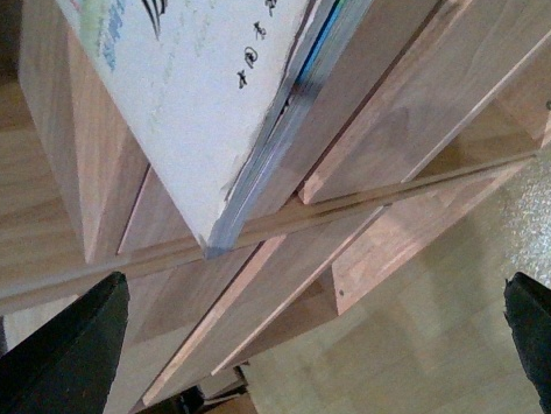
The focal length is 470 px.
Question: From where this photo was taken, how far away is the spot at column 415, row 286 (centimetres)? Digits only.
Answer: 103

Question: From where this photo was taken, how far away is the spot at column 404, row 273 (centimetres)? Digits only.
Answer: 104

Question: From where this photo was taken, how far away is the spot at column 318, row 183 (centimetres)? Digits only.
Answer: 38

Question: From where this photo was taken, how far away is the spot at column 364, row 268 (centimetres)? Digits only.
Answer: 107

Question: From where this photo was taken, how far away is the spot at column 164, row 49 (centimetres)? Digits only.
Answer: 14

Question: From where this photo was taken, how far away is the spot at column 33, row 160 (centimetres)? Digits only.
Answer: 31

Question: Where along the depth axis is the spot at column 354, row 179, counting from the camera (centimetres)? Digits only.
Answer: 41

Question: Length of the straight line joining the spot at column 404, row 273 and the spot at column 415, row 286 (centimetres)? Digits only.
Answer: 4

